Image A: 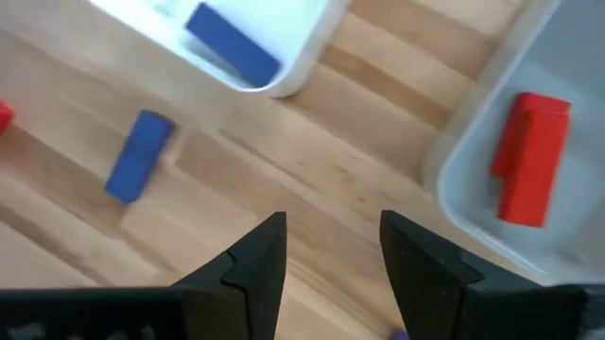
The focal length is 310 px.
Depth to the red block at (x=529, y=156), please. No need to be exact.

Roughly 8 inches from the viewpoint.

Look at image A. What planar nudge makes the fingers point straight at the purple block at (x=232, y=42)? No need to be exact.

Correction is 3 inches to the left and 3 inches up.

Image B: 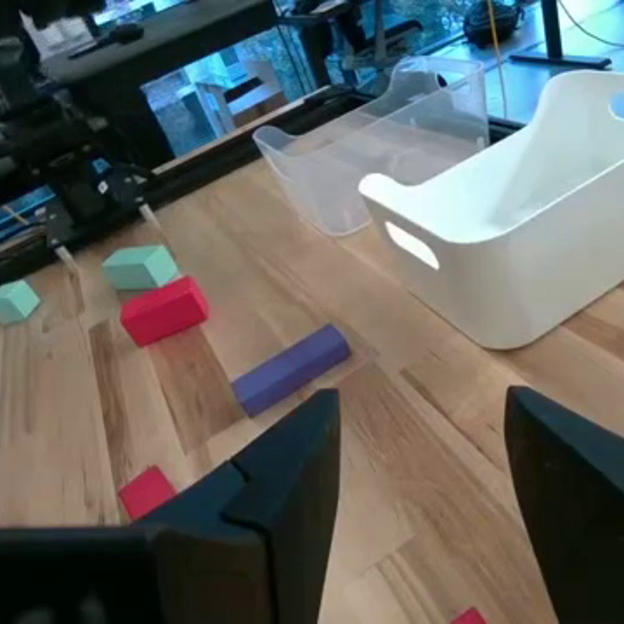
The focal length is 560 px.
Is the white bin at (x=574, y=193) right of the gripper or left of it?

From what I can see, right.

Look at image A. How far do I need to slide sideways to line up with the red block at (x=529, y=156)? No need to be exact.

Something like 5 inches to the right.

